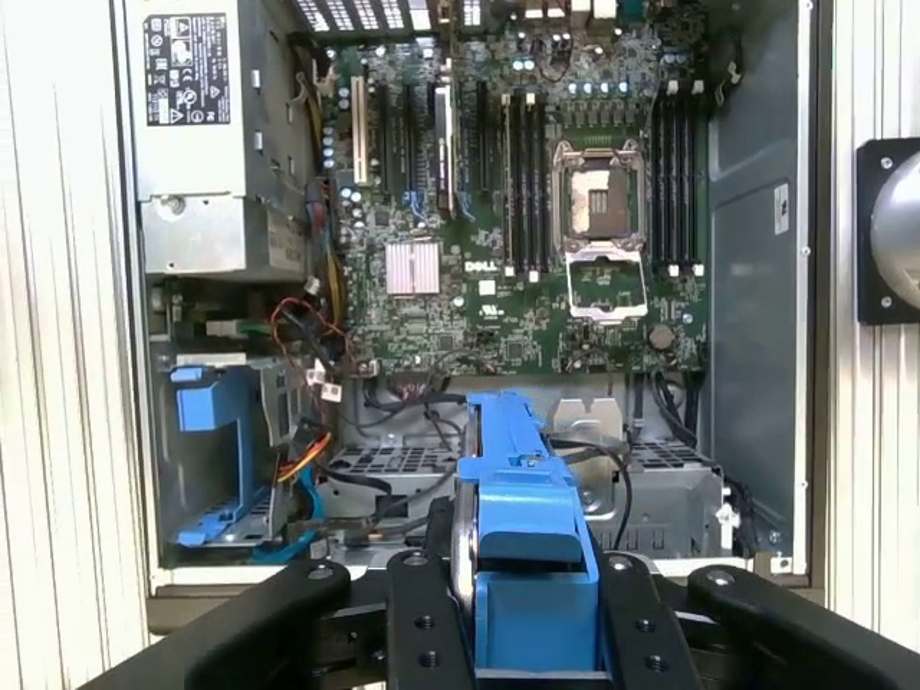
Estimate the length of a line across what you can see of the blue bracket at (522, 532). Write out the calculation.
Physical size ≈ 2.0 cm
Endpoints: (479, 537), (586, 527)
Apparent size = √((586 - 479)² + (537 - 527)²) = 107 px
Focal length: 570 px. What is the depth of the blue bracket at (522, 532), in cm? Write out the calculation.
Distance from the camera = focal length · physical size / apparent size = 570 · 2.0 / 107 = 10.7 cm
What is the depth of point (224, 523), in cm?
38.7
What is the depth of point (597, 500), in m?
0.417
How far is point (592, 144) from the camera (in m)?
0.486
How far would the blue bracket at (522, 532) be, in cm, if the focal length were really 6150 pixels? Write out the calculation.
Distance from the camera = focal length · physical size / apparent size = 6150 · 2.0 / 107 = 115.0 cm
